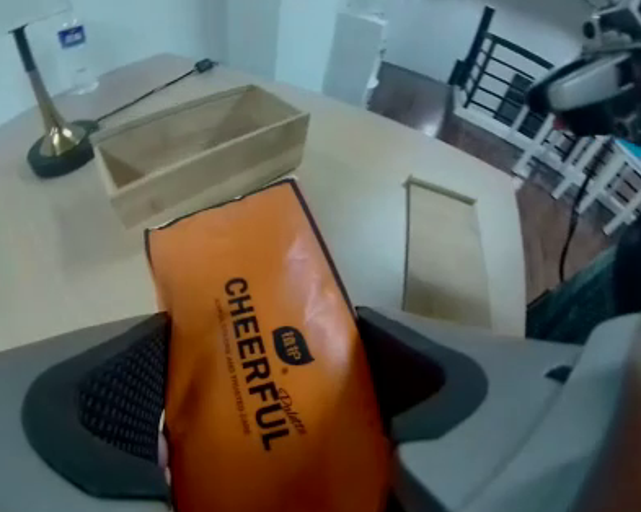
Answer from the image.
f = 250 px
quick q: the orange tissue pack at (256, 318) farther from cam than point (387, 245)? No
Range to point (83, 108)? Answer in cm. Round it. 29 cm
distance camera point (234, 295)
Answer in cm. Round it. 10 cm
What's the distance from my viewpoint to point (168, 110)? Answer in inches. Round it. 8 in
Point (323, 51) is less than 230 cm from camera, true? Yes
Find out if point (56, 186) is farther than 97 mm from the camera Yes
